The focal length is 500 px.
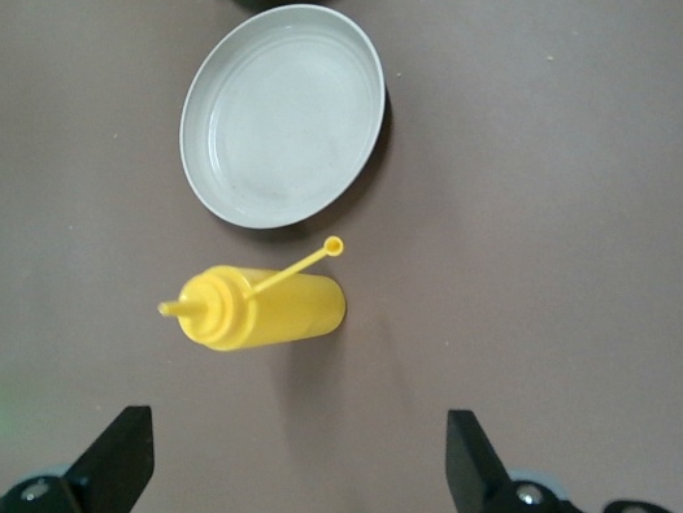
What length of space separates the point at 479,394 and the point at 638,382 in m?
0.10

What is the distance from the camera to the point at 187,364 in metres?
0.45

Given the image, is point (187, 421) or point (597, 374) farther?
point (187, 421)

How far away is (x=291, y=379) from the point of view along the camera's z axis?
0.41 m

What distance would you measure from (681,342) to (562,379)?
0.07m

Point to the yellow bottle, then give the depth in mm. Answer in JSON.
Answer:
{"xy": [257, 308], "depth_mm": 291}

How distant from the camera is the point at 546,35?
36.5 cm

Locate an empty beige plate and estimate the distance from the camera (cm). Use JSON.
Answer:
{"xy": [282, 116], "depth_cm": 44.2}

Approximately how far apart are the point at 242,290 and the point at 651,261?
0.26m

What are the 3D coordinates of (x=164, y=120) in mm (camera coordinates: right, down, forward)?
(-180, -139, 502)

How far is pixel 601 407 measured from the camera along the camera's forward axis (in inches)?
12.67

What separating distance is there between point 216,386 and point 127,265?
15.7 cm

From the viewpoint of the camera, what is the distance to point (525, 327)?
345 millimetres

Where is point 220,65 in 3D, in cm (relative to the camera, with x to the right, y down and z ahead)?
(-11.4, -17.9, 46.1)

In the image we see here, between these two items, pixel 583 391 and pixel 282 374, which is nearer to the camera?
pixel 583 391

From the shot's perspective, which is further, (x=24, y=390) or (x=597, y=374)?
(x=24, y=390)

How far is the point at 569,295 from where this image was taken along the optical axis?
338 millimetres

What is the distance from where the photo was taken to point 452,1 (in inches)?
15.65

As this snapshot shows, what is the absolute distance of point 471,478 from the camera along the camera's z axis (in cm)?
12.0
